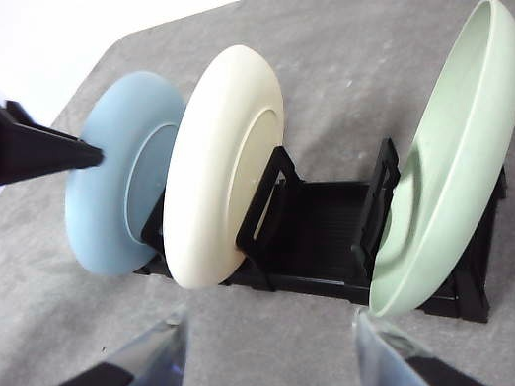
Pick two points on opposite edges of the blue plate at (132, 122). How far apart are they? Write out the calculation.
Real size ≈ 18.4 cm
Opposite edges: (99, 272), (140, 72)
Size in pixels = √((140 - 99)² + (272 - 72)²) = 204 px
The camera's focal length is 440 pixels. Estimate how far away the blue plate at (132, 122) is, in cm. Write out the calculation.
Depth = focal length × real size / size in pixels = 440 × 18.4 / 204 = 39.7 cm
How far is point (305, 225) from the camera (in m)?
0.430
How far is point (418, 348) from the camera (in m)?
0.106
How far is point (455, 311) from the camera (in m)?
0.312
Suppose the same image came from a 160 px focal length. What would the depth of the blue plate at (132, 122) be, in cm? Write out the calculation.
Depth = focal length × real size / size in pixels = 160 × 18.4 / 204 = 14.4 cm
